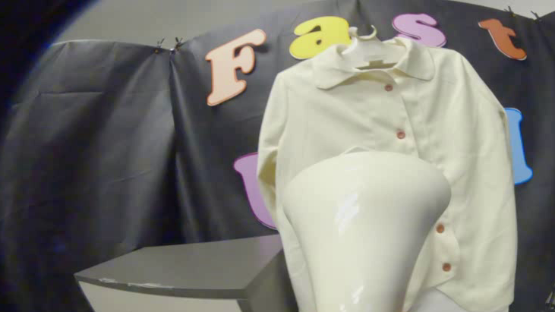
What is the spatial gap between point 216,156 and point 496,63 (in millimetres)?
1040

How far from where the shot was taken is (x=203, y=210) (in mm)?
845

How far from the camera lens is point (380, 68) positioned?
1.333 ft

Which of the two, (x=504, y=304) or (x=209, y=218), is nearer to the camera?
(x=504, y=304)

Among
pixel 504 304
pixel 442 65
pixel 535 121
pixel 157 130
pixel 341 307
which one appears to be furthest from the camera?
pixel 157 130

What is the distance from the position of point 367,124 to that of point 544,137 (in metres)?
0.705

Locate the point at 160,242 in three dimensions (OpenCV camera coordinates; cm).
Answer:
(-42.2, 29.1, 73.9)

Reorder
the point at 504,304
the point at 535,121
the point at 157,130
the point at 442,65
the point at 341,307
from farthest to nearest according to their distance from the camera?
the point at 157,130 > the point at 535,121 > the point at 442,65 > the point at 504,304 > the point at 341,307

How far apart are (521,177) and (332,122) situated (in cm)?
64.9

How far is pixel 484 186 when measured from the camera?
0.922 feet

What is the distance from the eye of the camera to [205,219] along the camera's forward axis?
841mm

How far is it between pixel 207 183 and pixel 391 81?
0.686 m

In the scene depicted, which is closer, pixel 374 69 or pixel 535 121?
pixel 374 69

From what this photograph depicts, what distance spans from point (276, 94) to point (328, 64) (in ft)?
0.364

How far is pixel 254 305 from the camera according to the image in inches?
10.11

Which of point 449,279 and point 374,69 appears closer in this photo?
point 449,279

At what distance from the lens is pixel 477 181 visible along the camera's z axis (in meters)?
0.287

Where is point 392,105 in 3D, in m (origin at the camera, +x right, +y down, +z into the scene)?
(0.174, -0.099, 0.362)

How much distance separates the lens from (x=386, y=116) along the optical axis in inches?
14.26

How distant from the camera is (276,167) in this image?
0.413 metres

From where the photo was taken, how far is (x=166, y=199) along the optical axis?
80.8 cm

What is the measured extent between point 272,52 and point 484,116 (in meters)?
0.731

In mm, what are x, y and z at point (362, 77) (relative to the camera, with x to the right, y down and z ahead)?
(130, -160, 391)
